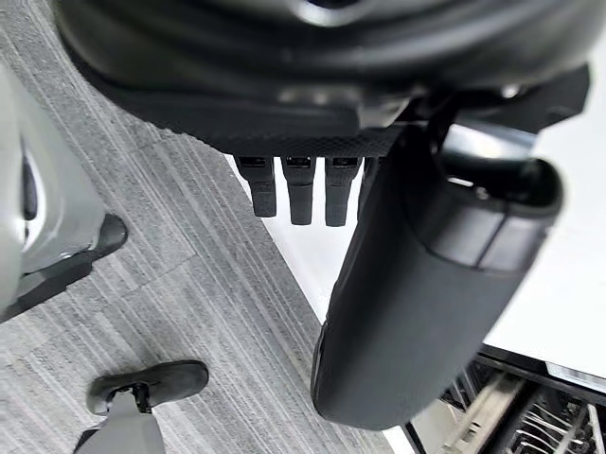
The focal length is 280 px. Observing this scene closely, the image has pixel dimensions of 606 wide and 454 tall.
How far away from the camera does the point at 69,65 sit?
462 millimetres

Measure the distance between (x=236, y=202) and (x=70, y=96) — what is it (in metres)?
0.317

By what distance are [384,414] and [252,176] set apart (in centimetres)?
10.8

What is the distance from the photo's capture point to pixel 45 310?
457 millimetres

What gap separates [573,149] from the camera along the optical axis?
5.84 inches

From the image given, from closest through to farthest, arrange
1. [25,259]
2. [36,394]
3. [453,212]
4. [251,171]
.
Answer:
[453,212]
[251,171]
[25,259]
[36,394]

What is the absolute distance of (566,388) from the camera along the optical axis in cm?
23.9

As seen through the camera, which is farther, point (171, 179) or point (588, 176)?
point (171, 179)

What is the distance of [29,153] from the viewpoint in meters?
0.158

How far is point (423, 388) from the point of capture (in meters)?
0.060

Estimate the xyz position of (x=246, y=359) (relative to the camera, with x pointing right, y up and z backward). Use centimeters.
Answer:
(-14.9, -25.2, -59.9)

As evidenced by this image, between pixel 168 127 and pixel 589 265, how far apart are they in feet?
0.762

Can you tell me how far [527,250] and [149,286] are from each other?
592 mm

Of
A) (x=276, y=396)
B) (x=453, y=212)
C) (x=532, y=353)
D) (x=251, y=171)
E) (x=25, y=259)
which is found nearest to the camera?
(x=453, y=212)

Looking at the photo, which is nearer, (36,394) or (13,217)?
(13,217)

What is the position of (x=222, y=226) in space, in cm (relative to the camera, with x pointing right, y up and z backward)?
(-19.3, 3.0, -57.3)

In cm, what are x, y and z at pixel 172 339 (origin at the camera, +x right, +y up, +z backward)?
(-27.4, -18.7, -53.7)

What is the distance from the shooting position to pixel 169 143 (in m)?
0.530

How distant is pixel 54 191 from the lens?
0.176 m

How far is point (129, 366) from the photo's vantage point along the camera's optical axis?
50.7 cm

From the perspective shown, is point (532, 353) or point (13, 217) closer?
point (13, 217)

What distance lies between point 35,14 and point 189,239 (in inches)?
17.45

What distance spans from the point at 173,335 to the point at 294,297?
0.254 metres
